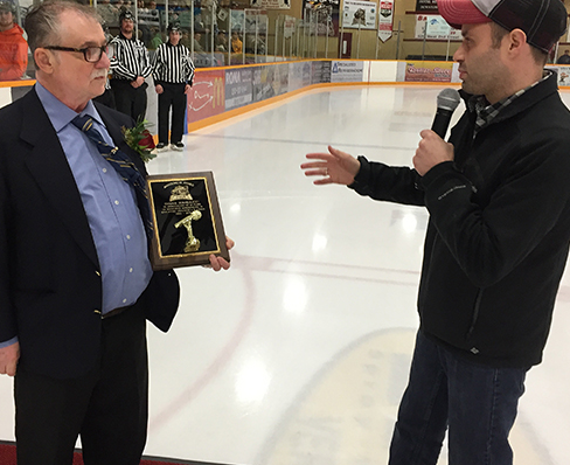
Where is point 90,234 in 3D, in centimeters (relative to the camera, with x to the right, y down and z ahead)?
(-45, 0, 136)

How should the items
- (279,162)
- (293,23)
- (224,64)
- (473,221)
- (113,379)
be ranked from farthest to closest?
(293,23)
(224,64)
(279,162)
(113,379)
(473,221)

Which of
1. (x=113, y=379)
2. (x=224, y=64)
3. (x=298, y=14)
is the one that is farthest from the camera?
(x=298, y=14)

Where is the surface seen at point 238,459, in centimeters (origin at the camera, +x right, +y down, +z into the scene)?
(-17, 82, 210)

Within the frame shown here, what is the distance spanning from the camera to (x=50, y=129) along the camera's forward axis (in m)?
1.34

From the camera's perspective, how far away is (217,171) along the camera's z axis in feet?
22.4

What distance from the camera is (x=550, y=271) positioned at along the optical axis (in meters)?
1.27

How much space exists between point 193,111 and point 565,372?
814cm

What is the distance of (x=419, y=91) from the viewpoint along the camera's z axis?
20.5m

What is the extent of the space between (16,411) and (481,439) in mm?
1143

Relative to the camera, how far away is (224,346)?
2908mm

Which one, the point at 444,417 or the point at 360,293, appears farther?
the point at 360,293

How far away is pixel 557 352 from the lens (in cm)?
298

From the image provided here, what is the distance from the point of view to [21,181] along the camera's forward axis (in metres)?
1.30

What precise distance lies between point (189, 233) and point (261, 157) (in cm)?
622

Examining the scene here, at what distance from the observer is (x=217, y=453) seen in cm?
212

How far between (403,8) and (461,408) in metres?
29.1

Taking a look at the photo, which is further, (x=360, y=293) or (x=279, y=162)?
(x=279, y=162)

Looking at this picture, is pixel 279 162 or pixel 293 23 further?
pixel 293 23

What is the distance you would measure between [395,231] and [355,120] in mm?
7243

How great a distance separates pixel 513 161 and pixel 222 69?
10659 mm

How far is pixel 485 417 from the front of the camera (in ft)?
4.37

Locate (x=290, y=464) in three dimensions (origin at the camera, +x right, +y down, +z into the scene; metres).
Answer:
(0.02, 0.83, 2.10)
